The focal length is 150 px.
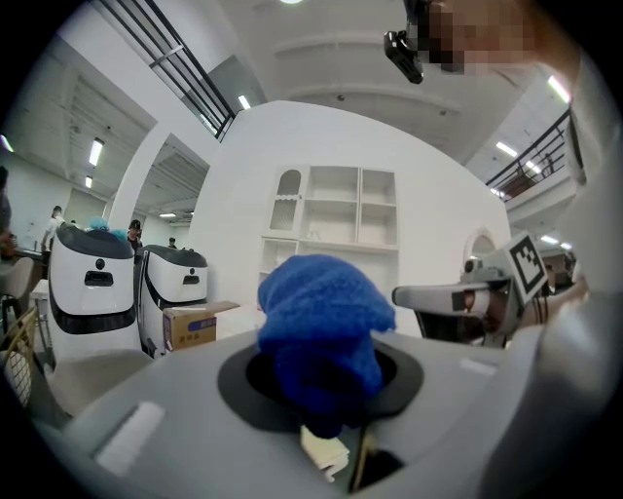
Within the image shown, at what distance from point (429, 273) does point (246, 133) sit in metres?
2.872

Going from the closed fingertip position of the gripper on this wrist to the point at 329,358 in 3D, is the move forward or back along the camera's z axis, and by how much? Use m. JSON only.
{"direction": "back", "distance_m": 0.045}

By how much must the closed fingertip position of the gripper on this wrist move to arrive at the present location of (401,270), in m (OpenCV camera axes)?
(0.584, 0.098, 0.809)

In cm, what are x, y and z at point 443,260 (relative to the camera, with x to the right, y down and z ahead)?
(113.8, 10.9, 106.0)

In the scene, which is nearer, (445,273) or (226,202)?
(445,273)

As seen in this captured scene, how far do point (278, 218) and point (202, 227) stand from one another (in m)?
1.190

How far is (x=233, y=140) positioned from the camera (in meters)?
1.775

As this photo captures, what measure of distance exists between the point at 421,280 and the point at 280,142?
210.2cm

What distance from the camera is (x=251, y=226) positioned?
1.391 metres

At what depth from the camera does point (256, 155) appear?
1582mm

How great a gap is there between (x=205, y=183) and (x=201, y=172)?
72.2 cm

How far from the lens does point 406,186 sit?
1224 millimetres

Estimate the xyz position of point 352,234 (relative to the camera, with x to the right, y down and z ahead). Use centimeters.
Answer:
(32.2, -12.0, 122.9)

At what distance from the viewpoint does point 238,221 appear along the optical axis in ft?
4.717

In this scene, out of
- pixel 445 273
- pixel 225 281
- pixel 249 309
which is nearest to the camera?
pixel 249 309

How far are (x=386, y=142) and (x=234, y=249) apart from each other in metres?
2.033

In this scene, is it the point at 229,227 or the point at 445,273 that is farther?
the point at 229,227

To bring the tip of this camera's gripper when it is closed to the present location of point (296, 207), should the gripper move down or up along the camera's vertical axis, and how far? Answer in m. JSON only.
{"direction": "up", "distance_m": 0.365}

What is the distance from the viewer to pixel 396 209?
97.1 cm

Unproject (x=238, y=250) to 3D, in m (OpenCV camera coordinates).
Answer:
(-0.774, 0.025, 1.373)

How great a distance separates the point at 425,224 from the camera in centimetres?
113.7

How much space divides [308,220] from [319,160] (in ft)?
2.380

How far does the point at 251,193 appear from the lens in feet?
4.825

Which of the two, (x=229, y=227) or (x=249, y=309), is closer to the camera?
(x=249, y=309)

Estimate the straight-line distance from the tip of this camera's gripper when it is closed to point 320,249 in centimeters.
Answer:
113.9

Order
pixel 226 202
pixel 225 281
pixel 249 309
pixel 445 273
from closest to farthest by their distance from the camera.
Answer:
pixel 249 309, pixel 445 273, pixel 225 281, pixel 226 202

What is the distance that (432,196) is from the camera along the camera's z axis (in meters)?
1.170
